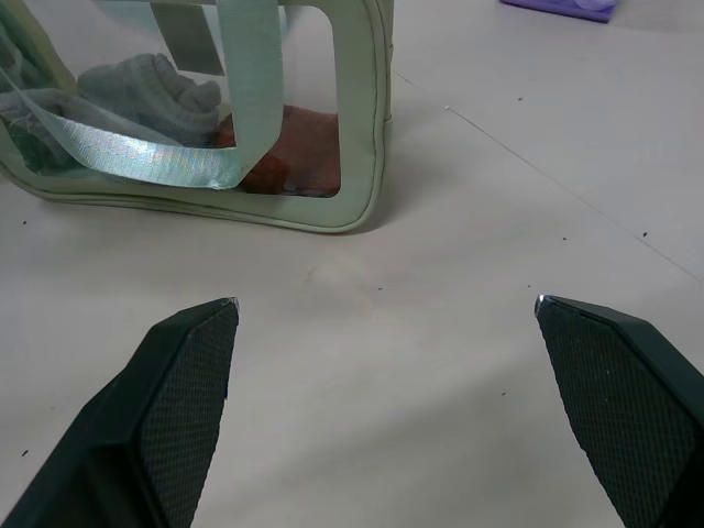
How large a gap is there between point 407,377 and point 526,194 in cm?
15.9

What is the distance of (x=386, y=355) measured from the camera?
8.34 inches

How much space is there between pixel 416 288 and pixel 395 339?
3.5 centimetres

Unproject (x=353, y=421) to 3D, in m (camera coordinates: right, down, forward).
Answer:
(0.003, 0.068, 0.185)

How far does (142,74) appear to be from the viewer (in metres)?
0.241

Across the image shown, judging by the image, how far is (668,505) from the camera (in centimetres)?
6.2

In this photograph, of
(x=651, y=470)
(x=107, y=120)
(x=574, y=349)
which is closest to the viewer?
(x=651, y=470)

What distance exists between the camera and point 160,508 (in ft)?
0.202

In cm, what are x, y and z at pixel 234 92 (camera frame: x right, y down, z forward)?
(-5.1, -7.9, 19.8)

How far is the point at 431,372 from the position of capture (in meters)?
0.202

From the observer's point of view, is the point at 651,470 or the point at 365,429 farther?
the point at 365,429

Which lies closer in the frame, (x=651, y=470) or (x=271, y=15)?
(x=651, y=470)

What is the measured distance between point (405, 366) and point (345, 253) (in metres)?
0.080

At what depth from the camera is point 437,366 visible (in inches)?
8.01

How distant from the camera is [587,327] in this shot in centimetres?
8.2

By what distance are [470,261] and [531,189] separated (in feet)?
0.265

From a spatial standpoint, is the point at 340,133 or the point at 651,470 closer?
the point at 651,470

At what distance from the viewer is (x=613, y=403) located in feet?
0.242

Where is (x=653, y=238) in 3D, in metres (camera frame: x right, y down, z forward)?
(0.188, -0.016, 0.261)

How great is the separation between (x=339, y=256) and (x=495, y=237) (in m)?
0.096

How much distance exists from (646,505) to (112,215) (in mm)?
299

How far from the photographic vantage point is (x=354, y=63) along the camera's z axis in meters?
0.191

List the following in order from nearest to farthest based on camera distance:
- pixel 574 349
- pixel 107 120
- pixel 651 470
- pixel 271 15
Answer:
pixel 651 470
pixel 574 349
pixel 271 15
pixel 107 120
